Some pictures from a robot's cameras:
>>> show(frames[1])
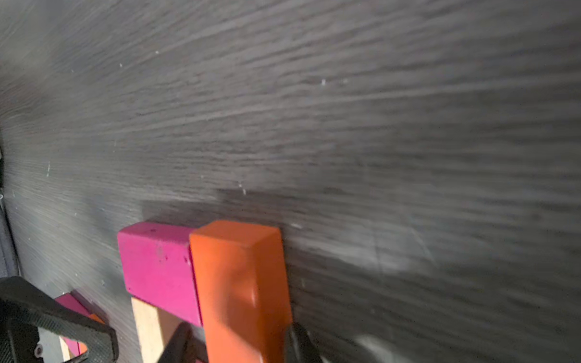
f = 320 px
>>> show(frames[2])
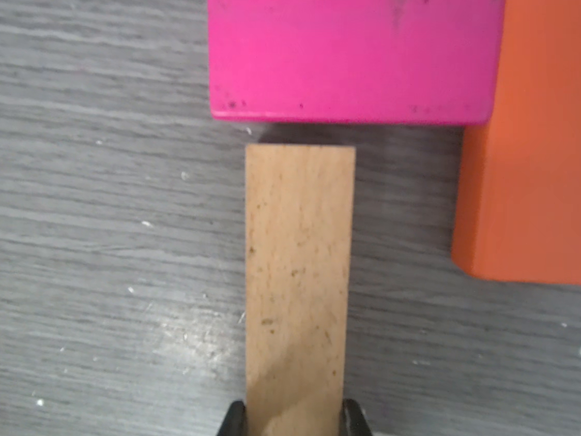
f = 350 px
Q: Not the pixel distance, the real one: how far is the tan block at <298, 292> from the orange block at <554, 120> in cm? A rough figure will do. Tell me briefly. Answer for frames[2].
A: About 6 centimeters apart.
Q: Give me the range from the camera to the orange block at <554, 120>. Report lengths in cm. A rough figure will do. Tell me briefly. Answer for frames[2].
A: Depth: 7 centimeters.
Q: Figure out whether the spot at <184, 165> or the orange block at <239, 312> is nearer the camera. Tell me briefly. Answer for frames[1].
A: Looks like the orange block at <239, 312>.
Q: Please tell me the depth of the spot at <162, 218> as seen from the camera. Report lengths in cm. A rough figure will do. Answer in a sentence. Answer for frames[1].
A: It's roughly 14 centimeters from the lens.
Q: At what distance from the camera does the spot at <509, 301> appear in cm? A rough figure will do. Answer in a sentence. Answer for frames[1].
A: I'd estimate 7 centimeters.
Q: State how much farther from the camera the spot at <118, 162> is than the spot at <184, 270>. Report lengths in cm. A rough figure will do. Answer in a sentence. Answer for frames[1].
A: The spot at <118, 162> is 5 centimeters farther back.
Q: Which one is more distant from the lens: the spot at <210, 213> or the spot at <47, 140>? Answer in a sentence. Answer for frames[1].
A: The spot at <47, 140> is further away.
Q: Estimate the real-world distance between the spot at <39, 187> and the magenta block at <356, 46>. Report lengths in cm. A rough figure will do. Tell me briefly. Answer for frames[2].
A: Straight line: 9 centimeters.
